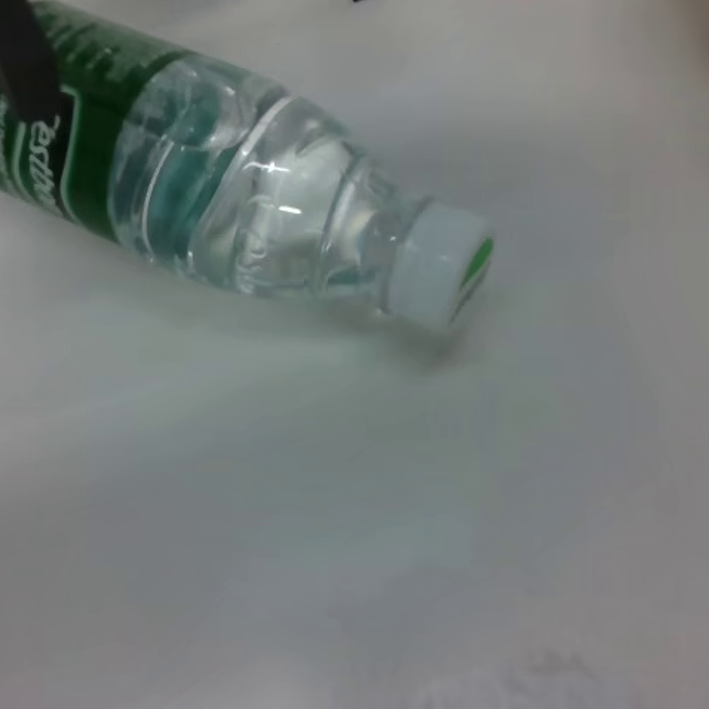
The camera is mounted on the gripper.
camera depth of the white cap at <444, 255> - 226 millimeters.
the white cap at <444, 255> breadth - 23 millimeters.
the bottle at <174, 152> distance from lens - 237 millimeters.
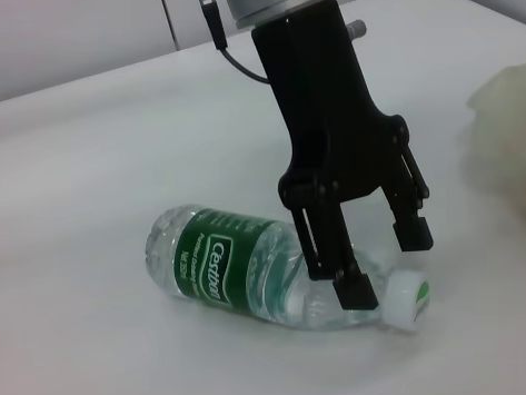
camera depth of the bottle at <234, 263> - 398 millimeters.
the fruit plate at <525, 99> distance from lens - 523 millimeters.
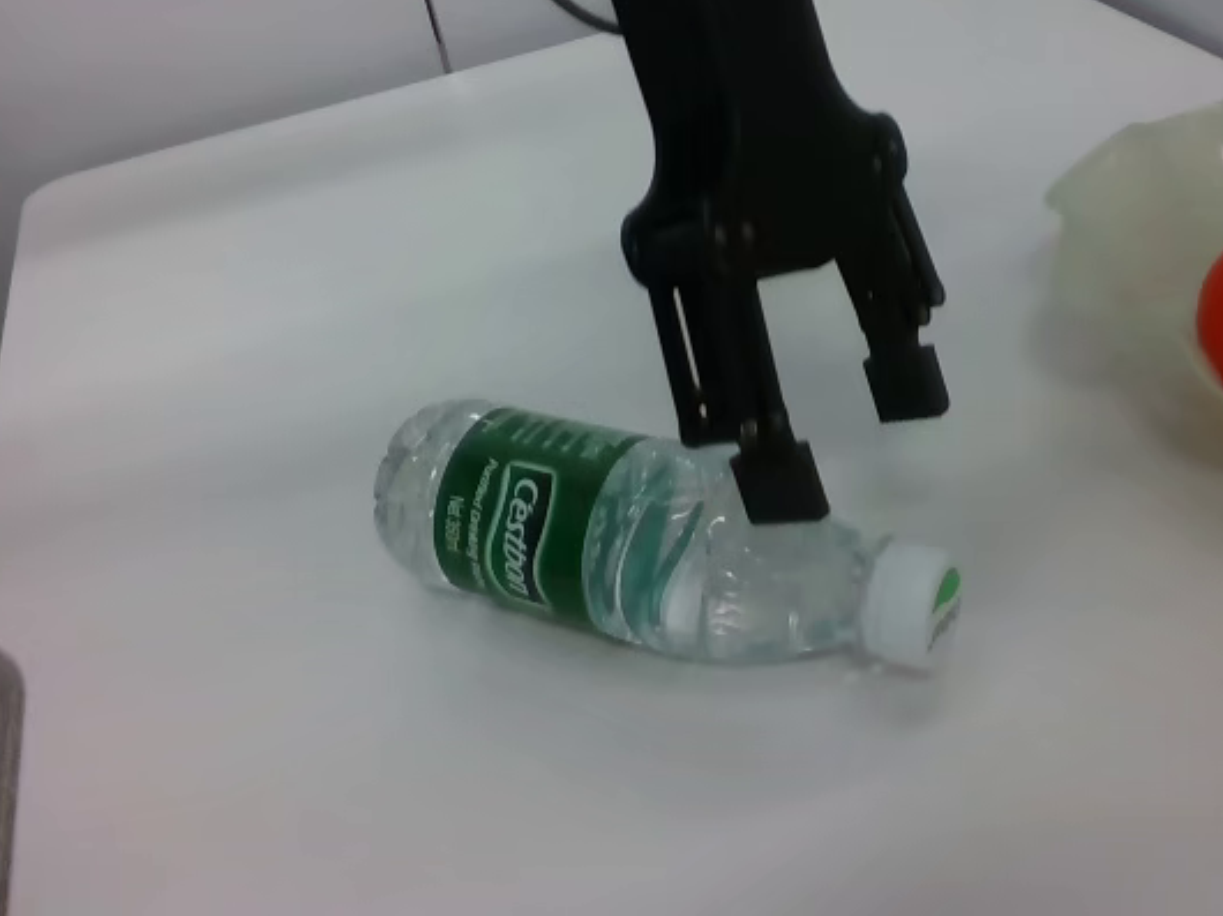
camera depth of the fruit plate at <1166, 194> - 525 millimeters.
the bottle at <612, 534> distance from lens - 392 millimeters.
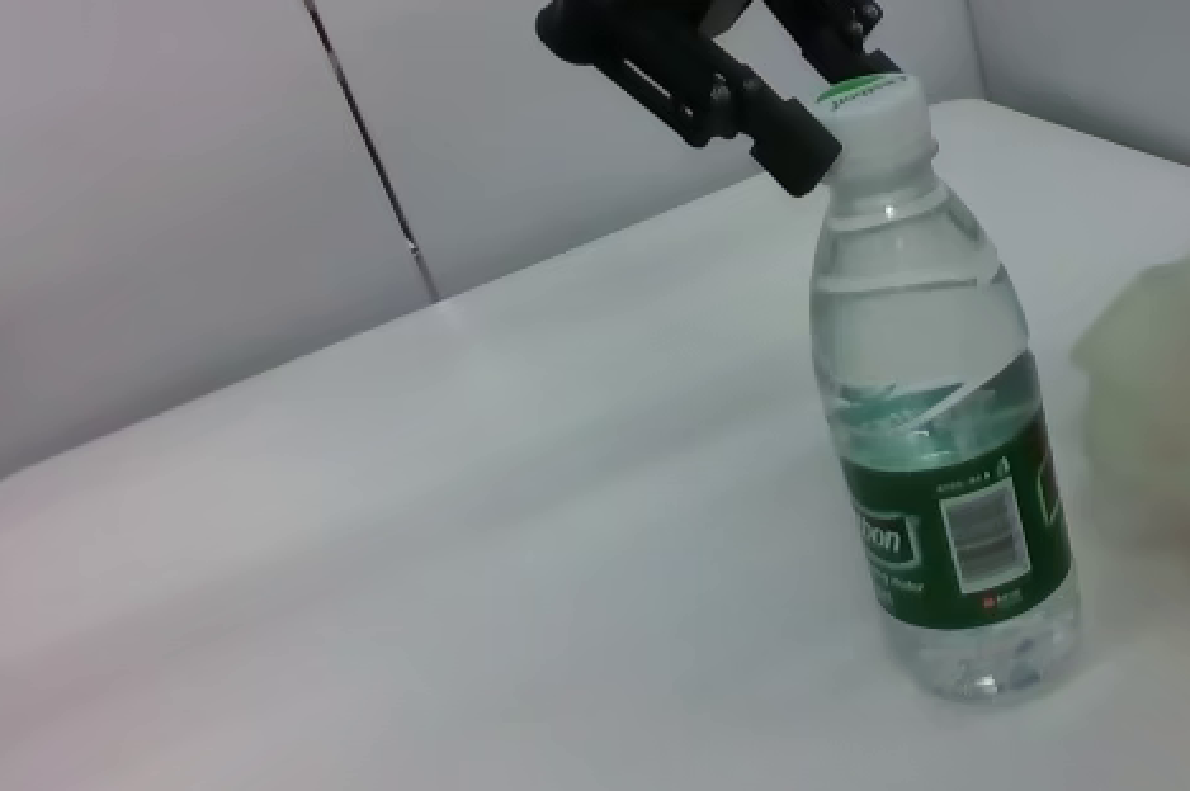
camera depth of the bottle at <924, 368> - 400 millimeters.
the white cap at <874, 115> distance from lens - 382 millimeters.
